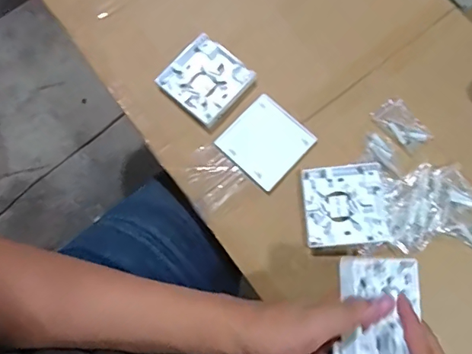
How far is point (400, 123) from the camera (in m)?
0.525
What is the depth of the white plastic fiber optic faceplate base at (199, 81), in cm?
54.4
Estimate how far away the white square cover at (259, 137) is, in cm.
52.3
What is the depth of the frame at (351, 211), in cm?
49.5
